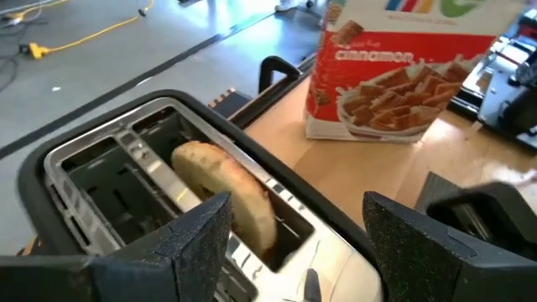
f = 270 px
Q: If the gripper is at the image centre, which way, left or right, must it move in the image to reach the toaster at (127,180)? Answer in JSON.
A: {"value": "left"}
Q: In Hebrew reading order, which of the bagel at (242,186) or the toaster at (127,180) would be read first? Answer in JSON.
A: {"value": "the bagel"}
